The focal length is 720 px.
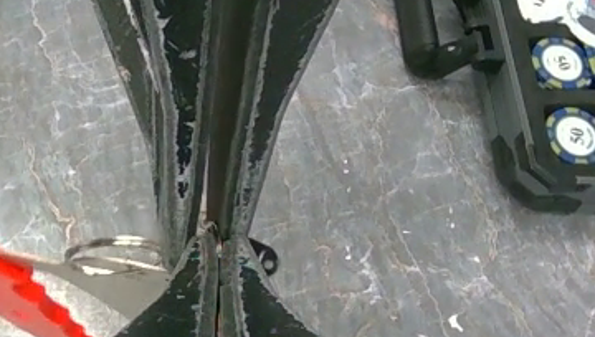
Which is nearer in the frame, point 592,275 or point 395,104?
point 592,275

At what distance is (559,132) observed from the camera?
0.46m

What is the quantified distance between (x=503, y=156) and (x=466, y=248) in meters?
0.06

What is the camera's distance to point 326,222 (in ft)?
1.53

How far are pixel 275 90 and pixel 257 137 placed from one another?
1.0cm

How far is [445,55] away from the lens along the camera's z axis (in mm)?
497

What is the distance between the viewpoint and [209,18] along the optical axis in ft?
0.41

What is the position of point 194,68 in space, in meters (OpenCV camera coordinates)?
(-0.019, -0.018, 0.131)

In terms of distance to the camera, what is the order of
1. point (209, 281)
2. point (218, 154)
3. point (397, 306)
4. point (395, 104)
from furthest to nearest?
point (395, 104)
point (397, 306)
point (218, 154)
point (209, 281)

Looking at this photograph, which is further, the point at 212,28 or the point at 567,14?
the point at 567,14

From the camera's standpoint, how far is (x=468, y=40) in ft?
1.61

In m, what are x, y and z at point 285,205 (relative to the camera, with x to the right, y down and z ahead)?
(-0.009, 0.024, 0.466)

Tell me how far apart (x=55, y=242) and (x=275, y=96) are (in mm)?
331

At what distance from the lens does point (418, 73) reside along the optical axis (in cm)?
51.9

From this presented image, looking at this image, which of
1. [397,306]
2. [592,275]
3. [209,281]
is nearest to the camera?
[209,281]

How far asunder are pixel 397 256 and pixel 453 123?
0.371 ft

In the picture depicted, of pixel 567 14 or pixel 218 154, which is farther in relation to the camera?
pixel 567 14

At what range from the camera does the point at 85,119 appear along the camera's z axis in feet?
1.54

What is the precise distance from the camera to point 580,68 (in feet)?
1.58

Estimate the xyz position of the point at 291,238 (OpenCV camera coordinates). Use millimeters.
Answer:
(-5, 45, 456)

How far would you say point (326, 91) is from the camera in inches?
20.09

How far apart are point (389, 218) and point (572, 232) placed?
0.12 metres

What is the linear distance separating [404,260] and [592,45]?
0.614ft
